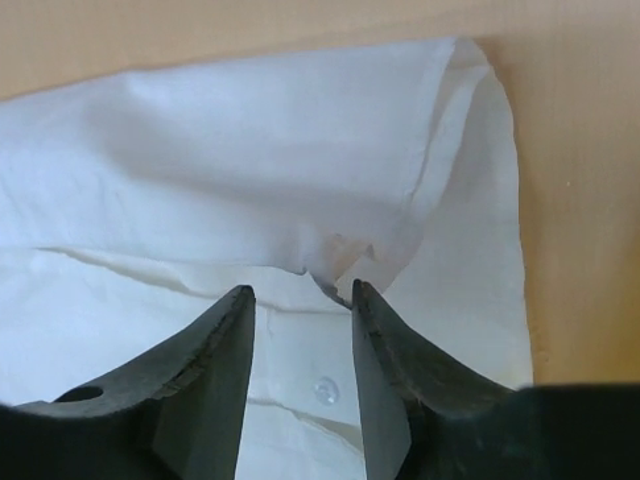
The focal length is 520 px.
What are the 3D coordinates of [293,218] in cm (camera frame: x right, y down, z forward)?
(-1.0, -0.8, 20.0)

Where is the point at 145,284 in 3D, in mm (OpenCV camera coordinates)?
(-81, 21, 244)

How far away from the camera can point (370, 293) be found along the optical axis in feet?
0.434

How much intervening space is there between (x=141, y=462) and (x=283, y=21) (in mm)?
167

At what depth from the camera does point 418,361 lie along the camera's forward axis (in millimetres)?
88

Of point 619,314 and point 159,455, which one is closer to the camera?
point 159,455

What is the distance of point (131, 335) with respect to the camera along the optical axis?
0.838 ft

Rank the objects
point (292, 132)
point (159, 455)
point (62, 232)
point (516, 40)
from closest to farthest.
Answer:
point (159, 455), point (516, 40), point (292, 132), point (62, 232)

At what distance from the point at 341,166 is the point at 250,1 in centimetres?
7.0

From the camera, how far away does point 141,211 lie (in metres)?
0.225

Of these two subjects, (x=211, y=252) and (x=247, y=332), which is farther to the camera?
(x=211, y=252)

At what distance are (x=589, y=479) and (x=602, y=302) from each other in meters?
0.167

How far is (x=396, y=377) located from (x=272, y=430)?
172mm

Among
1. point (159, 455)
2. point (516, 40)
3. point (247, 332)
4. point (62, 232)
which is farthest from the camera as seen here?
point (62, 232)

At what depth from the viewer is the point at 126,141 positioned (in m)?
0.222

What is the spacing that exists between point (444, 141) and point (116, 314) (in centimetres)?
17.7

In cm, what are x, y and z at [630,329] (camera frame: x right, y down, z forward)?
(10.5, 3.0, 17.5)

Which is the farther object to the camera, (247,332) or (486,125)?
(486,125)

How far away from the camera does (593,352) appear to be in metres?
0.183

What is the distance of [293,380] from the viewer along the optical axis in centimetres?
22.6

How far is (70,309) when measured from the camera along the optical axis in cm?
26.7

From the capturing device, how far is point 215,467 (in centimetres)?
9.4

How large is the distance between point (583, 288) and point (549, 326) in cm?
1.9
